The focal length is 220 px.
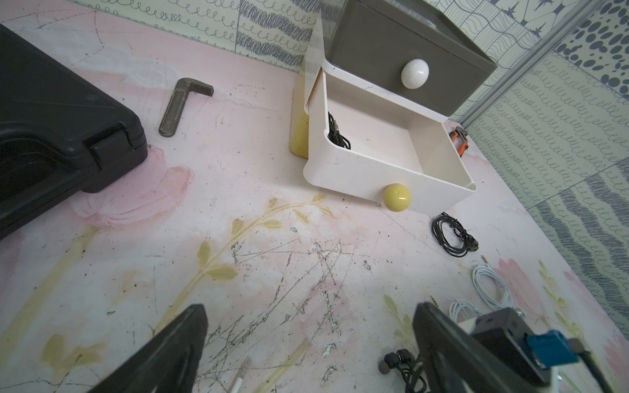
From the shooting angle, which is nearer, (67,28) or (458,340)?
(458,340)

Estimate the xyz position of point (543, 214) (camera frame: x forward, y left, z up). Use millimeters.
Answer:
(617, -654, -59)

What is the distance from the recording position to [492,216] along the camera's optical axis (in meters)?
0.506

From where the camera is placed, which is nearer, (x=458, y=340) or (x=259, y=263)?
(x=458, y=340)

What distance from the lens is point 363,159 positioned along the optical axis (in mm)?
214

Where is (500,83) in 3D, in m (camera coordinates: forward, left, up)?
(0.716, -0.619, 0.329)

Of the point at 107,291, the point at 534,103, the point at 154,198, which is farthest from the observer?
the point at 534,103

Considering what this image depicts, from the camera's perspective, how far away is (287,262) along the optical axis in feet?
0.863

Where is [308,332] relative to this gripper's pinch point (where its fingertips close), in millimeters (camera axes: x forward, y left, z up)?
(135, 2, -87)

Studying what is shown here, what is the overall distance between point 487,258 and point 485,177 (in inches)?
11.34

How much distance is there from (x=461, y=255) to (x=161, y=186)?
0.474 meters

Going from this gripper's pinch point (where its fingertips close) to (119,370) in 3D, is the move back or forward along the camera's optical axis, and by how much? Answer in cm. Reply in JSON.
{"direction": "back", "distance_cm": 3.3}

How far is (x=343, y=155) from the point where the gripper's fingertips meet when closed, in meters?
0.145

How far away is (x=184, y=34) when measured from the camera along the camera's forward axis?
1.514 feet

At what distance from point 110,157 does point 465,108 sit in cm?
96.8

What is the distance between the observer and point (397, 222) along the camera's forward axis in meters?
0.375

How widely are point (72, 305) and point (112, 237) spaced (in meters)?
0.056

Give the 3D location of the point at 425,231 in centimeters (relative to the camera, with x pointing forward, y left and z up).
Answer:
(38.9, -20.3, -6.5)

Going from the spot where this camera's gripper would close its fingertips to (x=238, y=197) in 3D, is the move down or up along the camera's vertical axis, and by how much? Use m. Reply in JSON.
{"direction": "up", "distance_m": 0.043}

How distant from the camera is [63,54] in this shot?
30.3 centimetres

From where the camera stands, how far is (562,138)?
59.4 centimetres

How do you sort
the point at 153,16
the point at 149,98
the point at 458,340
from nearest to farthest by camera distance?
the point at 458,340 < the point at 149,98 < the point at 153,16

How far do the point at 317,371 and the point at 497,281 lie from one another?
1.182ft

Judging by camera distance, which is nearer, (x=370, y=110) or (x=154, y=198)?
(x=154, y=198)

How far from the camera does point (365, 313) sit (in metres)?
0.265

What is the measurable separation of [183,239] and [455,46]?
0.354m

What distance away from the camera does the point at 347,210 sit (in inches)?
13.61
